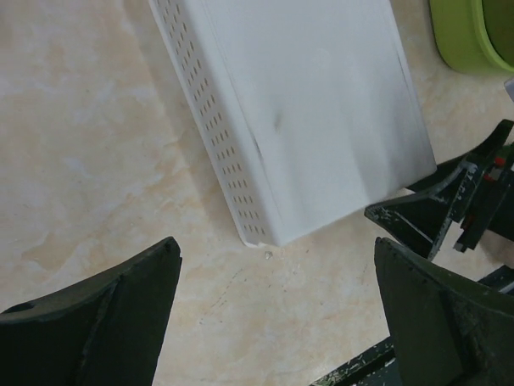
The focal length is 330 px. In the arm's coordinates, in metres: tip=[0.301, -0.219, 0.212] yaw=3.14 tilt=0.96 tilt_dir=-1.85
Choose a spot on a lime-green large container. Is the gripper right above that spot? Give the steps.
Lime-green large container: at (483, 36)
Where the gripper would land: (207, 230)
Offset right in the image ~ 0.296 m
Offset up in the image ~ 0.217 m
Image right, in the arm's axes = (cos(yaw), sin(yaw)) = (cos(3.14), sin(3.14)) = (-1.000, 0.002)
Image up, in the arm's axes = (-sin(yaw), cos(yaw)) = (-0.002, -1.000)
Move = offset right * image right + offset up * image up = 0.296 * (-1.000, 0.002) + 0.217 * (-0.002, -1.000) = (-0.296, -0.216) m
Target = tip + move = (0.301, -0.219) + (-0.296, -0.216) = (0.005, -0.435) m
Distance to move = sqrt((-0.296)**2 + (-0.216)**2) = 0.366 m
Lined up (within 0.02 m)? 0.366 >= 0.02, so no
